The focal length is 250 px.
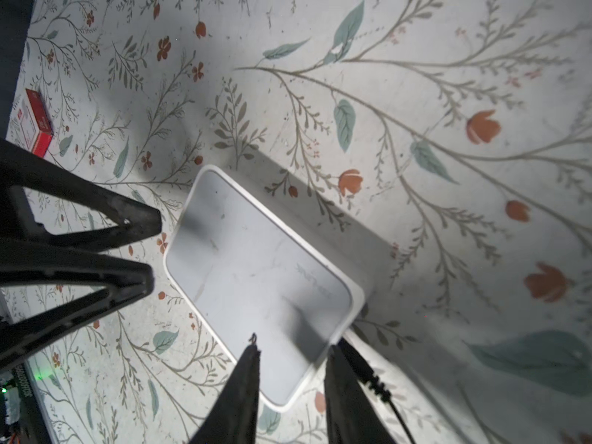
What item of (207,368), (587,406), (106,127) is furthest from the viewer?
(106,127)

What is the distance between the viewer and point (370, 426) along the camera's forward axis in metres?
0.065

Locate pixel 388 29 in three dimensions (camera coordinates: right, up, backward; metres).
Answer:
(0.041, 0.080, -0.110)

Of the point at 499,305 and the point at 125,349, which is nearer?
the point at 499,305

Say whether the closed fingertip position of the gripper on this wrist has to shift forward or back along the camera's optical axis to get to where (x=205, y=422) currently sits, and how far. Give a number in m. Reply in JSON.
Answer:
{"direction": "back", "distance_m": 0.032}

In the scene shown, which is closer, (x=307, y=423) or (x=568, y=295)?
(x=568, y=295)

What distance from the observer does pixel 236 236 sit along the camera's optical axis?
4.79 inches

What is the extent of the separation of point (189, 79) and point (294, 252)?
0.463ft

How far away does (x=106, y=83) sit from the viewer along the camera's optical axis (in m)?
0.220

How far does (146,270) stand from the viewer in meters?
0.102

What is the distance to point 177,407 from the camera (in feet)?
0.573

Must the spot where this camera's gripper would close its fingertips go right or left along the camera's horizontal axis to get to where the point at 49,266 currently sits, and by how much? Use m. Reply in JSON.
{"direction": "left", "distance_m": 0.079}

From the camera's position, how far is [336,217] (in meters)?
0.122

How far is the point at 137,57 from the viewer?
198 mm

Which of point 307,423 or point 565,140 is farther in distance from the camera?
point 307,423

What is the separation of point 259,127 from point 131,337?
18.7 centimetres

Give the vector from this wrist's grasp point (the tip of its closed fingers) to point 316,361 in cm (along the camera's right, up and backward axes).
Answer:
(1.1, -0.5, -0.8)

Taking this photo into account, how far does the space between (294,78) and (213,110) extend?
0.194 ft

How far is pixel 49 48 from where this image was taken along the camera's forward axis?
278 millimetres

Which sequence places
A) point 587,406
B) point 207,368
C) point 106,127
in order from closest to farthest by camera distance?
1. point 587,406
2. point 207,368
3. point 106,127

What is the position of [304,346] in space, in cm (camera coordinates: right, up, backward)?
(0.3, -4.8, -10.5)

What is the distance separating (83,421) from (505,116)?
38.0 cm

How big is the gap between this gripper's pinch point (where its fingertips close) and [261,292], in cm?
3.0

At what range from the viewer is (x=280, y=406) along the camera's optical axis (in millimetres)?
110

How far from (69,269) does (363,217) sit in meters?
0.115

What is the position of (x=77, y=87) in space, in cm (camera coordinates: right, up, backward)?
(-22.0, 12.8, -24.5)
